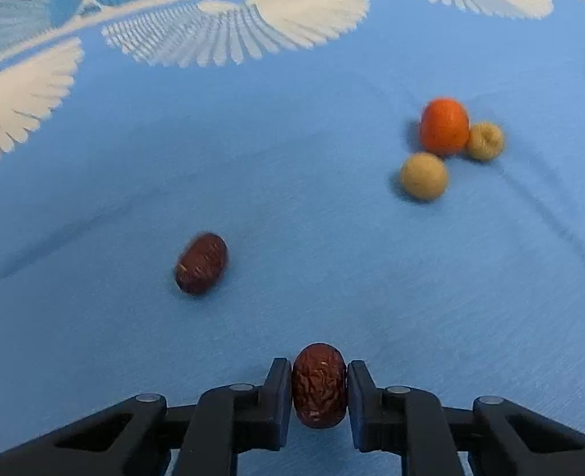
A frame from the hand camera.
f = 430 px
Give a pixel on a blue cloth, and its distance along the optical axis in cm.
column 507, row 313, 18 cm
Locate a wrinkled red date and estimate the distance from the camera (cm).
column 319, row 385, 14 cm
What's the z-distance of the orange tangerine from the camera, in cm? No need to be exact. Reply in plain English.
Roughly 24 cm from the viewpoint.
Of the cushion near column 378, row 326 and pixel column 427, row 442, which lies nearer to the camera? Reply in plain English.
This photo doesn't show any cushion.
